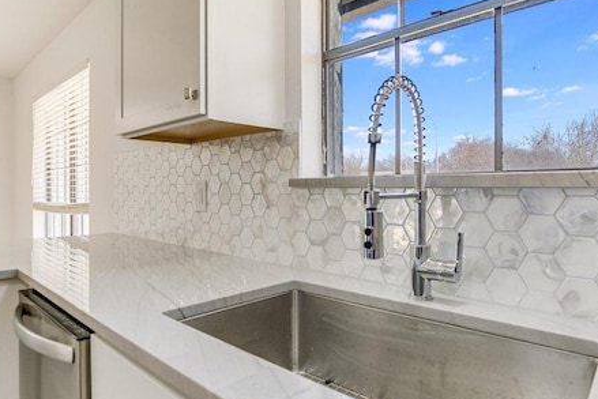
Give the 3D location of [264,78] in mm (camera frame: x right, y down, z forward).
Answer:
(-111, -403, 1337)

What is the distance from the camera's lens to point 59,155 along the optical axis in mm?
3342

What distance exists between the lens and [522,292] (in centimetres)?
85

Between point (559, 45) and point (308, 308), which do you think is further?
point (308, 308)

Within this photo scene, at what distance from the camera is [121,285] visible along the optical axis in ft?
3.62

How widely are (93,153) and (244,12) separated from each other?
1.86m

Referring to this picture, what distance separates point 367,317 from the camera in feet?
3.25

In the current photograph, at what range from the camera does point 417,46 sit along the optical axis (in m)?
1.18

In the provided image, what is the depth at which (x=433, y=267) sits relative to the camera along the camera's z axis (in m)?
0.90

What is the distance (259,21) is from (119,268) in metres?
0.92

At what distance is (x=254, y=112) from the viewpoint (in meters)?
1.31

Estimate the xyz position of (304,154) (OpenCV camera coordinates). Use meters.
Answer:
(0.02, -0.15, 1.34)

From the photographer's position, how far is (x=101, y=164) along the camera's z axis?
2.60m

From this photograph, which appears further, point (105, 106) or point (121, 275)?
point (105, 106)

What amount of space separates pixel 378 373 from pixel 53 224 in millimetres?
3564

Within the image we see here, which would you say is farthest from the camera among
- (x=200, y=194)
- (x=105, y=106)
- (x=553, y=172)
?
(x=105, y=106)

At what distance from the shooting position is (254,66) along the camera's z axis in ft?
4.29

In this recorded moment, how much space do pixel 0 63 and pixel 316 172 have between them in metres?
4.11

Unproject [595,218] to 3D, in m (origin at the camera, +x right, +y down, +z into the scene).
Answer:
(0.57, 0.04, 0.76)

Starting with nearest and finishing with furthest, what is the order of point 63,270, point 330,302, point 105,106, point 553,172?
point 553,172 → point 330,302 → point 63,270 → point 105,106

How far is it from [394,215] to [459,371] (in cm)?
40

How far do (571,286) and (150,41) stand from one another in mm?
1462

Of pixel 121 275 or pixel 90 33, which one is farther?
pixel 90 33
